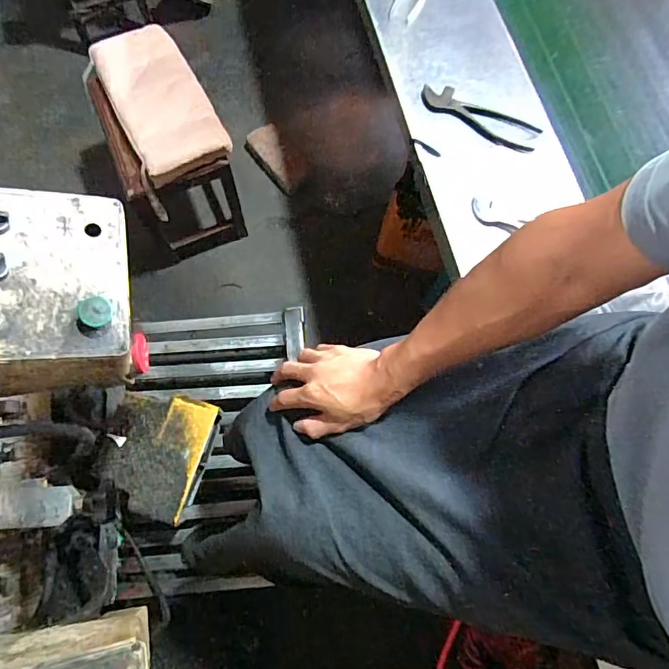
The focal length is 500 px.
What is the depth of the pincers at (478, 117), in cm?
79.9
